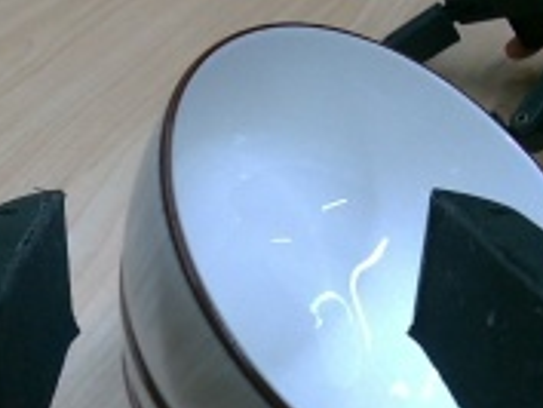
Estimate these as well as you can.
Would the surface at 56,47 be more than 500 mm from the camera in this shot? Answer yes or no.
no
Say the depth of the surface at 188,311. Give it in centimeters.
12.8
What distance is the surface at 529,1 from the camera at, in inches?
12.9
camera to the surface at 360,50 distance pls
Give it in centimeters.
19.4
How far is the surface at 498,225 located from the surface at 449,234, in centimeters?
0.7
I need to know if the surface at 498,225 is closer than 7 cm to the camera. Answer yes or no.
no
